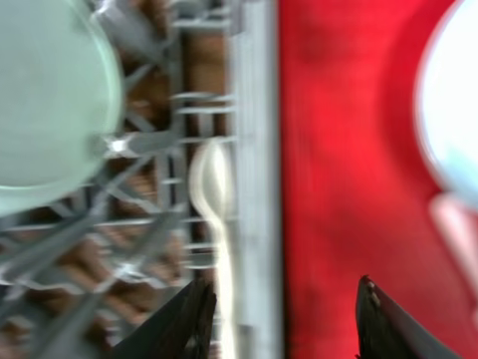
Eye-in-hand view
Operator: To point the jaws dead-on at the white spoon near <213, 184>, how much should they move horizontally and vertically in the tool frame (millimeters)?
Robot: Move 48 millimeters to the left and 26 millimeters down.
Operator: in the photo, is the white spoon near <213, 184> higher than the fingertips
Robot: Yes.
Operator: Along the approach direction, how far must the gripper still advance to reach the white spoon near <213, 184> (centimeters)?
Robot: 12.4 centimeters forward.
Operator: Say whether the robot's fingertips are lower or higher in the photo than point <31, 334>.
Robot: In the photo, the robot's fingertips appear higher than point <31, 334>.
